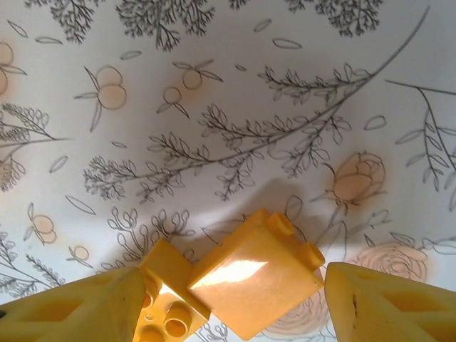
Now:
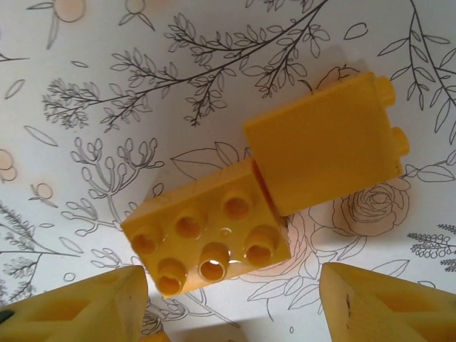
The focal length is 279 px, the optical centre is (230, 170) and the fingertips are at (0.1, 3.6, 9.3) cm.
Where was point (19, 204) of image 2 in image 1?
[57, 264]
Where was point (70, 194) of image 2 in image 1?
[106, 257]
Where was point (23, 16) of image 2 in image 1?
[70, 104]
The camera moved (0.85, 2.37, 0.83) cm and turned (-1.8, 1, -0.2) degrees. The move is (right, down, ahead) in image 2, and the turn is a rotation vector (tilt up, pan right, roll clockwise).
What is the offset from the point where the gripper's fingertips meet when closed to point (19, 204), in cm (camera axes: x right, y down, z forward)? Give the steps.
Match in image 1: (57, 264)
Lens distortion: small
Without the rotation = (57, 264) rotated by (1.8, -1, 0.2) degrees = (52, 255)
Disparity in y = 255 − 204 = 51 px
Pixels from centre = 255 − 170 = 85 px
Depth = (focal length × move down − pixels from centre × move ahead) ÷ disparity = (279 × 2.37 − 85 × 0.83) ÷ 51 = (661.23 − 70.55) ÷ 51 = 590.68 ÷ 51 = 11.6 cm
Right of the camera = (x − centre x) × depth ÷ focal length = (19 − 230) × 11.6 ÷ 279 = -8.8 cm
Down from the camera = (y − centre y) × depth ÷ focal length = (204 − 170) × 11.6 ÷ 279 = 1.4 cm
Offset = (right, down, depth) − fingertips = (-8.8, 1.4, 11.6) − (0.1, 3.6, 9.3) = (-8.9, -2.2, 2.3) cm
If I closed now, would that point be between the fingertips? no
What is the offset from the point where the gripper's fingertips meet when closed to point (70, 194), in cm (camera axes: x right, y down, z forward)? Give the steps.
Match in image 1: (106, 257)
Lens distortion: small
Without the rotation = (106, 257) rotated by (1.8, -1, 0.2) degrees = (101, 248)
Disparity in y = 248 − 194 = 54 px
Pixels from centre = 248 − 170 = 78 px
Depth = (focal length × move down − pixels from centre × move ahead) ÷ disparity = (279 × 2.37 − 78 × 0.83) ÷ 54 = (661.23 − 64.74) ÷ 54 = 596.49 ÷ 54 = 11.0 cm
Right of the camera = (x − centre x) × depth ÷ focal length = (70 − 230) × 11.0 ÷ 279 = -6.3 cm
Down from the camera = (y − centre y) × depth ÷ focal length = (194 − 170) × 11.0 ÷ 279 = 0.9 cm
Offset = (right, down, depth) − fingertips = (-6.3, 0.9, 11.0) − (0.1, 3.6, 9.3) = (-6.4, -2.7, 1.7) cm
If I closed now, would that point be between the fingertips? no
